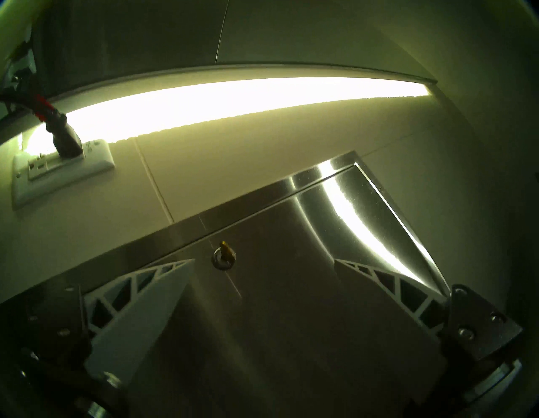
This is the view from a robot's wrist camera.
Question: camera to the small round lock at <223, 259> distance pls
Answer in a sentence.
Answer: In this image, the depth of the small round lock at <223, 259> is roughly 7.5 inches.

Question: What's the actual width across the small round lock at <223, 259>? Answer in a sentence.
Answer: To grasp the small round lock at <223, 259>, the gripper must open about 0.8 inches.

